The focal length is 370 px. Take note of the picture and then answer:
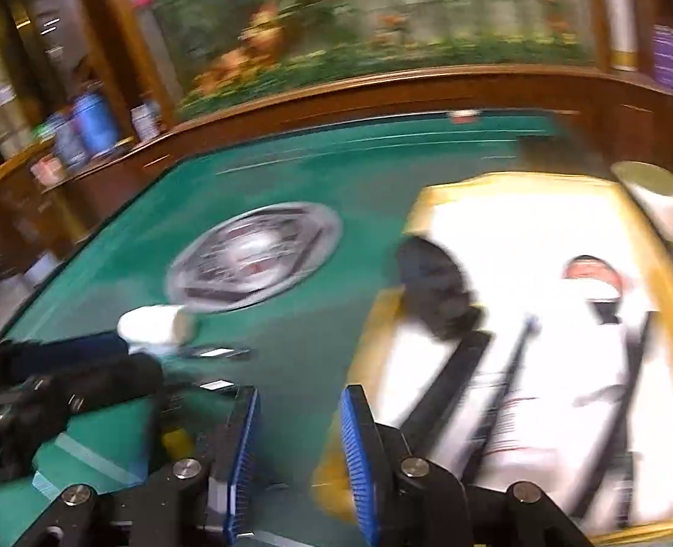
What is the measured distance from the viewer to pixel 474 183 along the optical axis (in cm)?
31.9

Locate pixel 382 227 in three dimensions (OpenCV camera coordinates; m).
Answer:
(0.046, -0.046, 0.367)

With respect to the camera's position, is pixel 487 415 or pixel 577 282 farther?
pixel 577 282

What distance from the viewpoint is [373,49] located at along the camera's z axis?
1.18 m

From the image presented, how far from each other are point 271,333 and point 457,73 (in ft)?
3.84

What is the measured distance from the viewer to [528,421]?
0.496 feet

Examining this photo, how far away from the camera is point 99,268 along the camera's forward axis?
18.50 inches

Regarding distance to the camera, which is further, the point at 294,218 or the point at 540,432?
the point at 294,218

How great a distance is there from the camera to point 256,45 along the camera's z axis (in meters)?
1.21

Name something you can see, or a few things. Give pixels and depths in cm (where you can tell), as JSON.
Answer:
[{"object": "green table", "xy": [278, 186], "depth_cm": 51.6}, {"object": "red cap", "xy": [593, 269], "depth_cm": 22.8}, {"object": "pale roll", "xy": [655, 193]}]

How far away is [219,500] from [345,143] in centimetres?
59.9

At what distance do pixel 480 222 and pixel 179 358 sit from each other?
0.28 m

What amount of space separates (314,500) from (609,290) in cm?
23.4

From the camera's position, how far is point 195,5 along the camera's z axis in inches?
45.18

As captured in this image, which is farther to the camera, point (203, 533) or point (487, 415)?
point (487, 415)

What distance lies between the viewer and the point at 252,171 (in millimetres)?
600

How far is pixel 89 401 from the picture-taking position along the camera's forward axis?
100 mm

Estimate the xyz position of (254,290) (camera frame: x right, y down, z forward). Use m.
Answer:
(-0.075, 0.015, 0.333)
